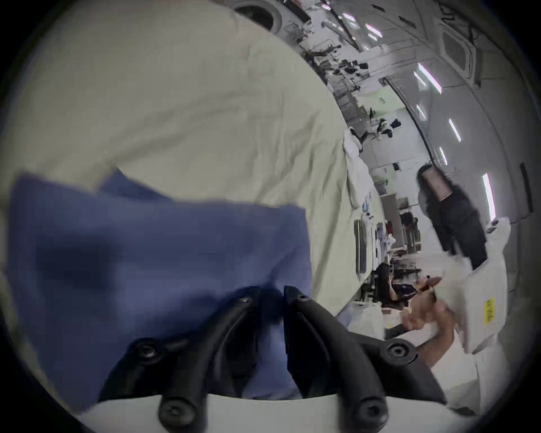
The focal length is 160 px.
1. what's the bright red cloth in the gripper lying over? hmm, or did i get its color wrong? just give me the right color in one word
blue
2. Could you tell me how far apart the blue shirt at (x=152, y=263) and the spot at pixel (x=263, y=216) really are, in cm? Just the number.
9.6
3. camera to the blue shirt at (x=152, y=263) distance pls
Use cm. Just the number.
7.3
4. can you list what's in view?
gripper, cloth, covered table, people, ceiling lights, cluttered workspace
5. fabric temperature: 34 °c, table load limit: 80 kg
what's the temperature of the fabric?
the fabric is at 34 °c.
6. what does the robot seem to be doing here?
it seems to be handling or folding a piece of fabric on a covered table.
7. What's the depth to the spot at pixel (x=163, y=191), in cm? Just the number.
10.6
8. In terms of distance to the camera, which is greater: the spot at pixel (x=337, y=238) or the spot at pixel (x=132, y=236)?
spot at pixel (x=337, y=238)
